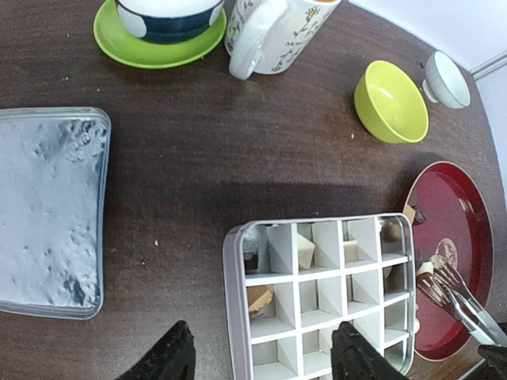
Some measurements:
> If air were blown at the white divided box at pixel <358, 280> from the photo's middle outward, which way would the white divided box at pixel <358, 280> be pushed, left or right?
right
> In a right-to-left scan of the image, is the white divided box at pixel <358, 280> met before or after the midpoint?
before
> Want the red plate at pixel <455, 231> closer to the image centre? Push it from which side, left or right?
right
